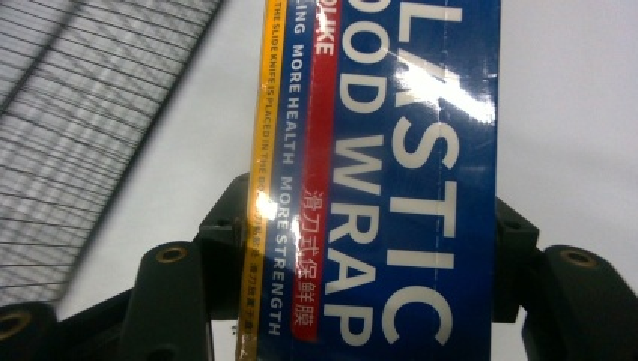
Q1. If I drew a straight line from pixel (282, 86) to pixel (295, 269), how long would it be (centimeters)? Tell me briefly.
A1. Going straight from pixel (282, 86) to pixel (295, 269) covers 3.6cm.

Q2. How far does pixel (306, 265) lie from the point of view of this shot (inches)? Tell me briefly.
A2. The distance between the lens and pixel (306, 265) is 2.4in.

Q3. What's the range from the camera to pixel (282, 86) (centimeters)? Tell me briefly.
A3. Pixel (282, 86) is at a depth of 6.4cm.

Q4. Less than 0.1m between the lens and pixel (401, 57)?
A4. Yes.

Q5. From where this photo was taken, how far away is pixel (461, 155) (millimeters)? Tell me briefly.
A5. The depth of pixel (461, 155) is 63mm.

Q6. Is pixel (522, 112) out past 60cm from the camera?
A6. No.

